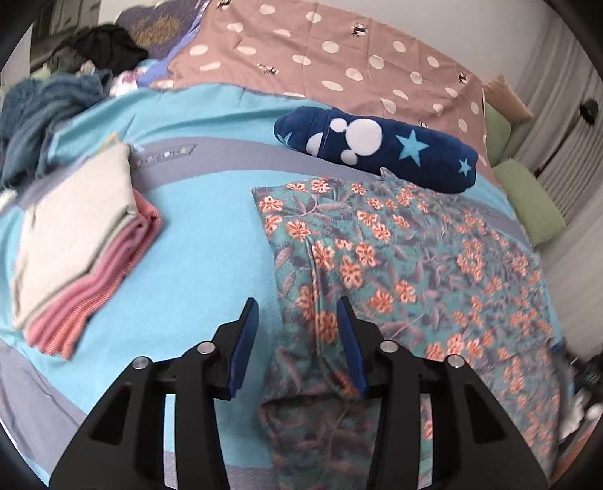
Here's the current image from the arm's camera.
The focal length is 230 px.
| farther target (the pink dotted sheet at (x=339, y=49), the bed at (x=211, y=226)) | pink dotted sheet |
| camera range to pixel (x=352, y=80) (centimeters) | 64.4 |
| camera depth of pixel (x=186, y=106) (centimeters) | 39.3 |
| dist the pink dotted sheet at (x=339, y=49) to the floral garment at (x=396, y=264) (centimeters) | 93.2 |
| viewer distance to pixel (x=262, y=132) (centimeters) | 39.3 |
